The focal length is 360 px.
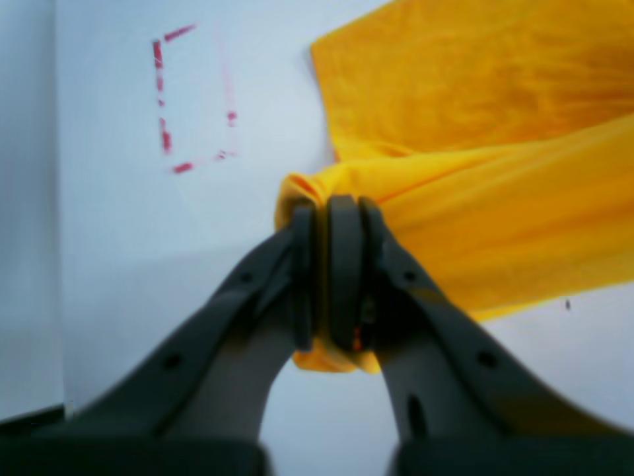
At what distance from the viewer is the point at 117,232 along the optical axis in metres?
0.381

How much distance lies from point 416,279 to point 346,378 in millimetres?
201

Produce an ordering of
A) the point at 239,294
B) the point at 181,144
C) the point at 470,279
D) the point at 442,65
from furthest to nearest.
the point at 181,144
the point at 442,65
the point at 470,279
the point at 239,294

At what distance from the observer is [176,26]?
390mm

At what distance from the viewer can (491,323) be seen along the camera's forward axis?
0.232 metres

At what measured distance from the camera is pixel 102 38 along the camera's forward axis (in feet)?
1.441

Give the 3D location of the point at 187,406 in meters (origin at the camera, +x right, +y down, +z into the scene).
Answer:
(-0.020, 0.026, 0.055)

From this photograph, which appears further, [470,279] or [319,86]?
[319,86]

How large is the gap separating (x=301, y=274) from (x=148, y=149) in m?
0.348

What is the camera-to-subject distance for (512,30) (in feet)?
0.746

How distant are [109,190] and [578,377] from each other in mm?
445

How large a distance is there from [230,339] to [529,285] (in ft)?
0.532

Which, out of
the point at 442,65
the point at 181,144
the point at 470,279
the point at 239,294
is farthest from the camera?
the point at 181,144

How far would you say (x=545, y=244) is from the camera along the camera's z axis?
6.59 inches

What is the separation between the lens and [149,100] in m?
0.391

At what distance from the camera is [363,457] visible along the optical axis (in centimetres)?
25.0

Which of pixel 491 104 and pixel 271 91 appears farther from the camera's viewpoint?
pixel 271 91

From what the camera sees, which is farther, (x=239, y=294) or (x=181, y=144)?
(x=181, y=144)

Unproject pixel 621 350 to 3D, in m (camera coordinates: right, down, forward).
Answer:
(0.182, 0.067, 0.203)

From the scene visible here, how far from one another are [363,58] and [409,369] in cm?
25.7

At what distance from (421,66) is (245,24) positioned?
0.644 ft

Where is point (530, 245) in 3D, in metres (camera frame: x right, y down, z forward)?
(0.103, 0.004, 0.168)

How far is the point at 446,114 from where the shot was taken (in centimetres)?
23.9
